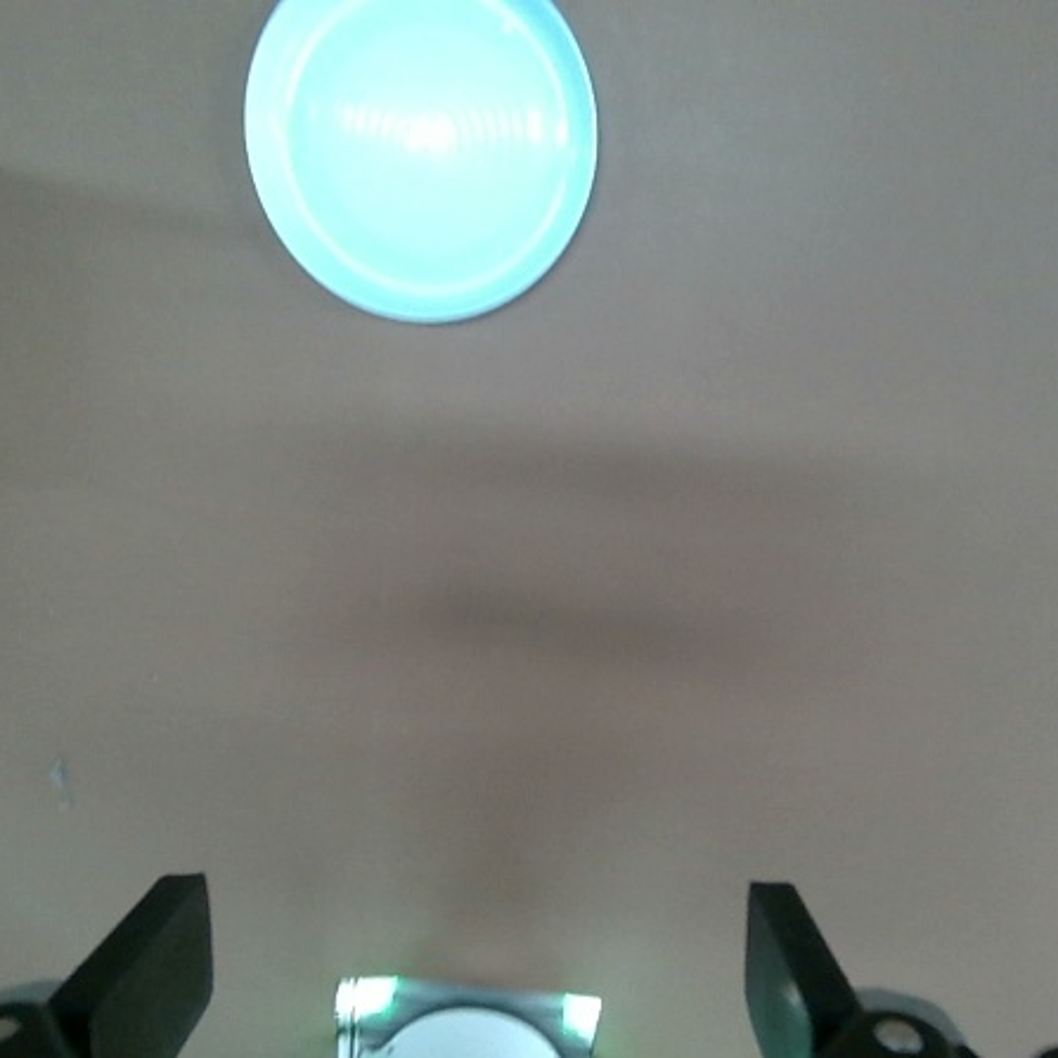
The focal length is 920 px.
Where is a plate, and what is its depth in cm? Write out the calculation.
Location: (424, 140)
Edges: (249, 160), (595, 160)
Span in pixels = 595 - 249 = 346 px
Real span ≈ 18.4 cm
Distance from the camera = focal length * real span / span in pixels = 920 * 18.4 / 346 = 48.9 cm
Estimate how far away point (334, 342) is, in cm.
53.0
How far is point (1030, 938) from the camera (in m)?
0.658
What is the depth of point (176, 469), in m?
0.556
